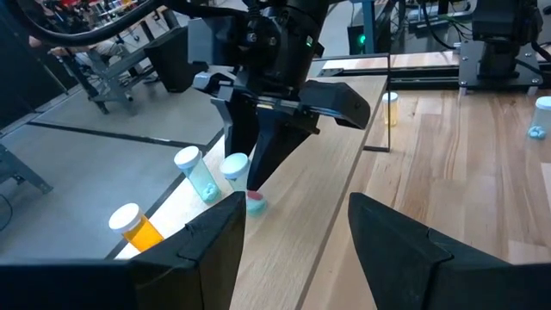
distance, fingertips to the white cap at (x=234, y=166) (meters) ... 0.14
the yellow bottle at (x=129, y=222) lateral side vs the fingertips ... left
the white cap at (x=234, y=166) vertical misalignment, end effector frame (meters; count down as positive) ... 0.04
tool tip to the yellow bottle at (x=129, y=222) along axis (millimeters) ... 97
